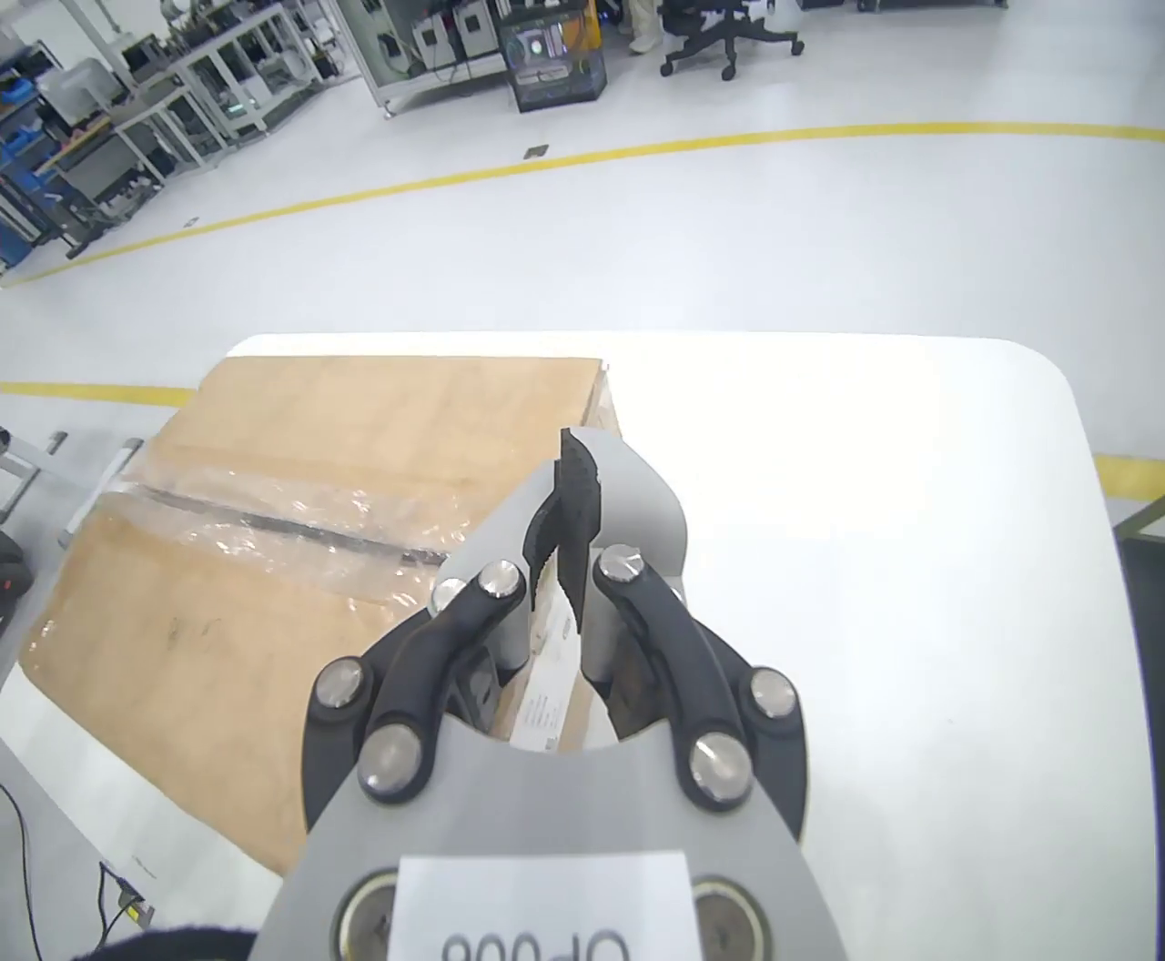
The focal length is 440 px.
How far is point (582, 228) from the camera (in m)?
1.633
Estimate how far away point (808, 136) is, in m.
1.581
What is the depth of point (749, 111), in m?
1.762
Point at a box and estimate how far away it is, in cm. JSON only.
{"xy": [184, 635], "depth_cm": 20.3}
